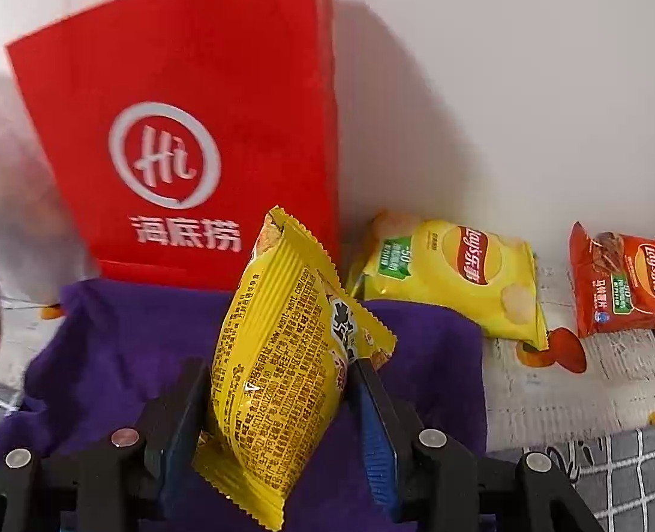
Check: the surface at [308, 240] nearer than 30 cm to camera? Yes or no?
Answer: yes
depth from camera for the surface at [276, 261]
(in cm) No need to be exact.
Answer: Roughly 10 cm.
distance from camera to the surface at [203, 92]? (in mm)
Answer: Roughly 190 mm.
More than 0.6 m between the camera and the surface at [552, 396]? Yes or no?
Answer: no
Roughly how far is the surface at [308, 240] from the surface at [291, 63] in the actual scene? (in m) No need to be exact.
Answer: Roughly 0.11 m in a straight line.
